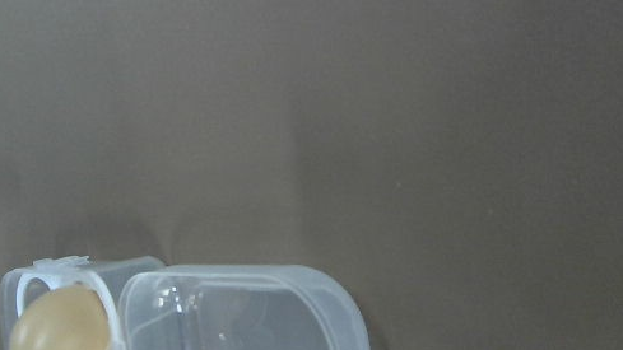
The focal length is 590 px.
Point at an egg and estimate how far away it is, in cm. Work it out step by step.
Location: (60, 336)
Endpoints: (10, 342), (108, 342)
Size in pixels = 108 − 10 = 98 px
Actual size ≈ 3.8 cm
Depth = focal length × actual size ÷ size in pixels = 590 × 3.8 ÷ 98 = 22.9 cm
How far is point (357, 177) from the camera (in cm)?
18.7
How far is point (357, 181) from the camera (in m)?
0.187
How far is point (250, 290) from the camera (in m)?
0.218
